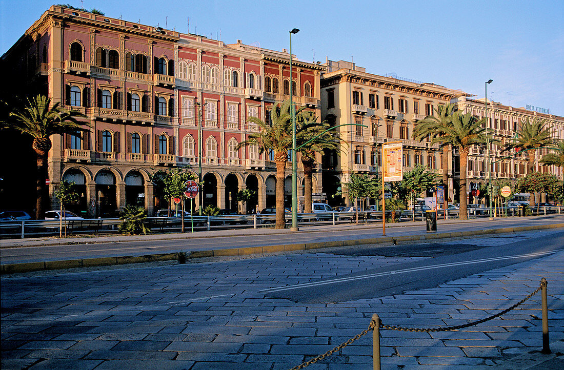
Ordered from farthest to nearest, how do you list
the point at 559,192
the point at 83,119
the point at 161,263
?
the point at 559,192 > the point at 83,119 > the point at 161,263

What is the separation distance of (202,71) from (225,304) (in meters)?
42.4

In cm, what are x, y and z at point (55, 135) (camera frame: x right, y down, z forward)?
(-1887, -412, 3856)

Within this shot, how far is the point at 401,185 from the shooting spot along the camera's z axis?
4228cm

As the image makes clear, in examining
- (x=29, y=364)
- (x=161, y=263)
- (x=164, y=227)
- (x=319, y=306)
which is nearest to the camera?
(x=29, y=364)

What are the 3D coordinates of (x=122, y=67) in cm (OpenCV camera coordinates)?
(-1477, -1088, 4278)

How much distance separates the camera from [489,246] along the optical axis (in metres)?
17.8

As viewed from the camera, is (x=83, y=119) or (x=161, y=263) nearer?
(x=161, y=263)

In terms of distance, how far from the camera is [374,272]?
36.6 ft

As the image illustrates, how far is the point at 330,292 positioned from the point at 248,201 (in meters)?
41.4

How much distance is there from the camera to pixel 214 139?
4759 cm

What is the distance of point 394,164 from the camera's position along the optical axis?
75.0ft

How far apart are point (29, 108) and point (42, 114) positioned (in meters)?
1.98

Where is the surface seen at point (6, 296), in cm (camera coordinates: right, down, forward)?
(-510, 207, 858)

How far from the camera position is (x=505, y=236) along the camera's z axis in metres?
22.6

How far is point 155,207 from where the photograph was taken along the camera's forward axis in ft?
146

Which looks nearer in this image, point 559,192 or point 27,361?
point 27,361

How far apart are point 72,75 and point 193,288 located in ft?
120

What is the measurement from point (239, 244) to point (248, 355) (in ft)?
43.2

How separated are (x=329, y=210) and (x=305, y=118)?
9719 millimetres

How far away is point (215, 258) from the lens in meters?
14.3

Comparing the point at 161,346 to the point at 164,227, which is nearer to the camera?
the point at 161,346

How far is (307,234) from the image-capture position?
2517 cm
